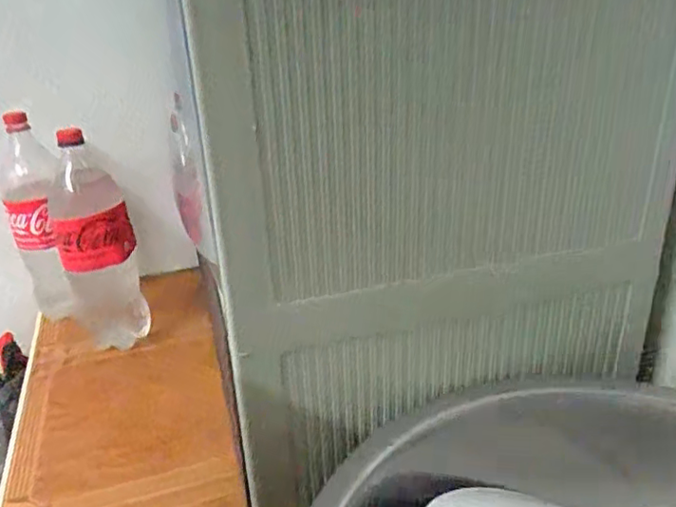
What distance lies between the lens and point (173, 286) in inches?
39.46

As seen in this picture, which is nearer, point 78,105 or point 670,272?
point 670,272

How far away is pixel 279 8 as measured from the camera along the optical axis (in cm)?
30.2

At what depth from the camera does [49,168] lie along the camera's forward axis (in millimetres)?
821

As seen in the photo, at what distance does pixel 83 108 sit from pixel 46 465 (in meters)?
0.574

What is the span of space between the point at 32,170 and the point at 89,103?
185mm

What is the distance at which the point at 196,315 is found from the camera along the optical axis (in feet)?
3.238

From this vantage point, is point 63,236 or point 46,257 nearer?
point 63,236

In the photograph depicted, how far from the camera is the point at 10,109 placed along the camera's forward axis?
83.0 centimetres

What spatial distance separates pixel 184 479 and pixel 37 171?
1.581ft

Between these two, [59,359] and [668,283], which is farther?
[59,359]

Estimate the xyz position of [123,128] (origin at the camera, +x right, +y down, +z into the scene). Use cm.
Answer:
(-32.9, -19.2, 92.3)

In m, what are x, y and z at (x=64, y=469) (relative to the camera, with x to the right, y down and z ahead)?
(-0.291, 0.229, 0.637)

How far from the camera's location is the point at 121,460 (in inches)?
25.59

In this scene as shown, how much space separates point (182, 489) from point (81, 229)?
0.354 m

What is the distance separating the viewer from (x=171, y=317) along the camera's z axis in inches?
39.61

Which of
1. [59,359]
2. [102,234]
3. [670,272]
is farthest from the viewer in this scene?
[59,359]

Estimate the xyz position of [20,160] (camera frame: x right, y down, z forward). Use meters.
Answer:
(-0.443, -0.129, 0.837)

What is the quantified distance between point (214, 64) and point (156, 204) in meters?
0.573

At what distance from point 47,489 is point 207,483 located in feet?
0.532

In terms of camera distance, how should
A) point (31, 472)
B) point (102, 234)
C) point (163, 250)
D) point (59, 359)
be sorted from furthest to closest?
point (163, 250) > point (59, 359) > point (102, 234) > point (31, 472)

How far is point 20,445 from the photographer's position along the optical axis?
680 mm

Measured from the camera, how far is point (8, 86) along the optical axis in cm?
83.4
